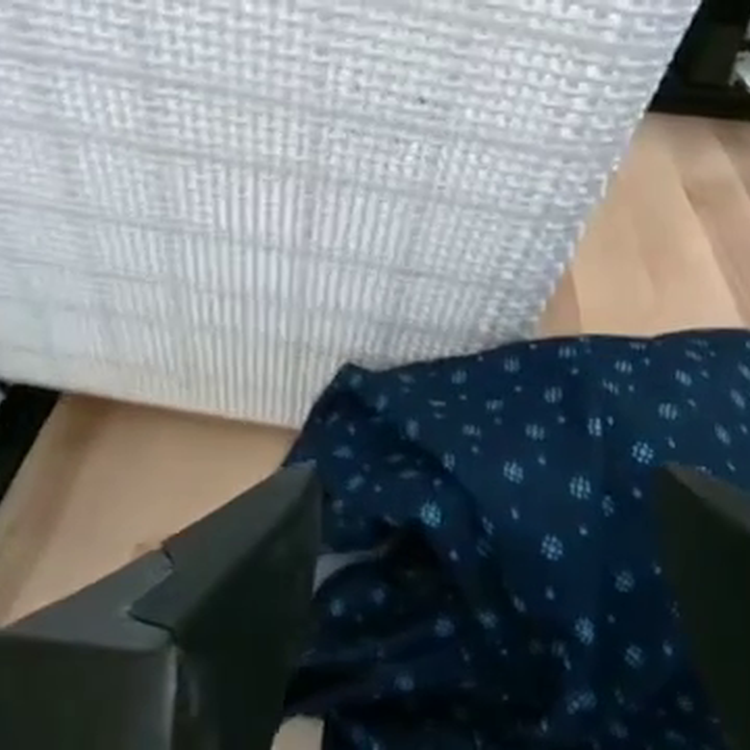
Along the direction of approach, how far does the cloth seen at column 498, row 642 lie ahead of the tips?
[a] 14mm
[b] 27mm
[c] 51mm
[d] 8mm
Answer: [b]
